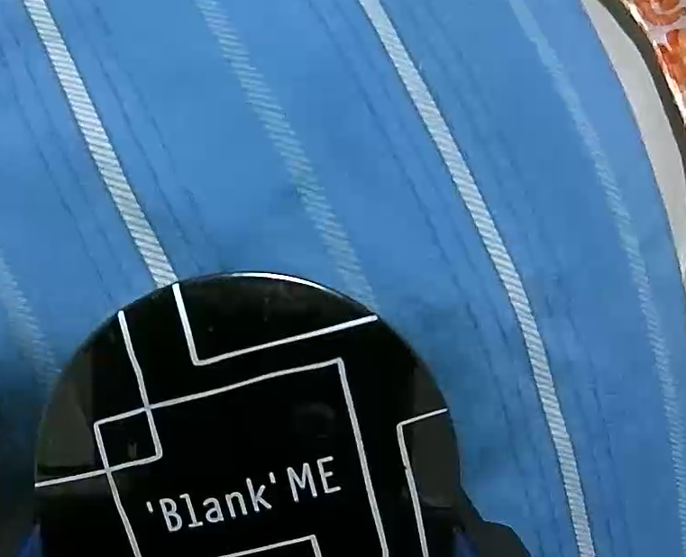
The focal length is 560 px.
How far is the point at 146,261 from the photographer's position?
0.11 meters

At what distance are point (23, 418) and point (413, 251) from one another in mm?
94

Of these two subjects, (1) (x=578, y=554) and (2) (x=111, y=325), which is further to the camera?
(1) (x=578, y=554)

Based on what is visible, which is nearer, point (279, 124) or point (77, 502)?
point (77, 502)

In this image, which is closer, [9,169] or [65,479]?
[65,479]

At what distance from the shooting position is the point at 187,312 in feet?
0.29

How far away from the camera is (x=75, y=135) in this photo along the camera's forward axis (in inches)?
4.25

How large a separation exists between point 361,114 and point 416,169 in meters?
0.02

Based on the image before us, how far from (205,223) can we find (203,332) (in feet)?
0.10

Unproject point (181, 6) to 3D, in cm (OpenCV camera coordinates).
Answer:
(-3.4, -6.3, 11.2)

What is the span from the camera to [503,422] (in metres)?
0.12

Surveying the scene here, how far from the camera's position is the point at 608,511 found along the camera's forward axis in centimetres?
13.0

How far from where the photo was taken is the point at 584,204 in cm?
12.8

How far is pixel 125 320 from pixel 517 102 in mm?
101

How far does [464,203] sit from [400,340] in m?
0.04

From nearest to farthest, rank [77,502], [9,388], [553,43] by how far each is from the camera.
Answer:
[77,502], [9,388], [553,43]

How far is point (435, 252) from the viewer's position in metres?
0.12

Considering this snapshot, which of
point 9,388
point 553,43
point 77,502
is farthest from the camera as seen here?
point 553,43

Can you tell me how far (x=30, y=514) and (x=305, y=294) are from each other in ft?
0.21

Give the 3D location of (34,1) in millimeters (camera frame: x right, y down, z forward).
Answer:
(-70, -69, 106)

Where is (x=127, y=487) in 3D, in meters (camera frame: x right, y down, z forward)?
(-0.036, 0.036, 0.084)

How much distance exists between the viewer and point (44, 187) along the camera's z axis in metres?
0.11

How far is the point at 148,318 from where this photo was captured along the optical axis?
0.09 m
